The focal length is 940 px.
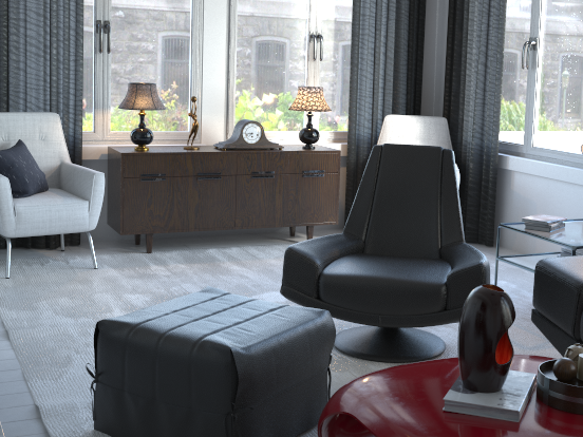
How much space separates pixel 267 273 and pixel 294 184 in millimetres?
879

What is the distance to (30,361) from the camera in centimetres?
371

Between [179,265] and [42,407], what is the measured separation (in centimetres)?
220

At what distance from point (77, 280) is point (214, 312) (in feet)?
6.89

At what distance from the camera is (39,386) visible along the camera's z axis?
3.43 metres

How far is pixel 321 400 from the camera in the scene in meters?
3.12

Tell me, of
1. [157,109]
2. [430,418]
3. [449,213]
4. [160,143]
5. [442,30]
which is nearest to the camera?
[430,418]

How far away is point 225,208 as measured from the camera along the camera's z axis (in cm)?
574

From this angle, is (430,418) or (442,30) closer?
(430,418)

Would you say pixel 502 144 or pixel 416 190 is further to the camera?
pixel 502 144

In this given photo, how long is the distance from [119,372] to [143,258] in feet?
8.63

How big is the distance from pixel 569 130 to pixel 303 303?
8.38ft

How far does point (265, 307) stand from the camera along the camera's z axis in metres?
3.13

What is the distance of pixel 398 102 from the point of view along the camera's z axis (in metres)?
6.44

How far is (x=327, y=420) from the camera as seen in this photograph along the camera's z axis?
2.81m

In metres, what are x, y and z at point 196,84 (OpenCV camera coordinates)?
(-0.61, -0.86, 6.04)

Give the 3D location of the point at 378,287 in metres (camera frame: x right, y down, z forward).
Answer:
(0.34, 0.27, 3.64)

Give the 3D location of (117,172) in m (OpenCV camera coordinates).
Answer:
(-1.01, -0.27, 5.54)

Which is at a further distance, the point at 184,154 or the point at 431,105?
the point at 431,105

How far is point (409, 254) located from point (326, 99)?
2512 millimetres

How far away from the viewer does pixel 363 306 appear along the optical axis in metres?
3.67

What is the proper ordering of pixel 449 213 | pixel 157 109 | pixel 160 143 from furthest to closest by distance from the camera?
pixel 160 143
pixel 157 109
pixel 449 213

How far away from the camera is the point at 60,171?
5.54m
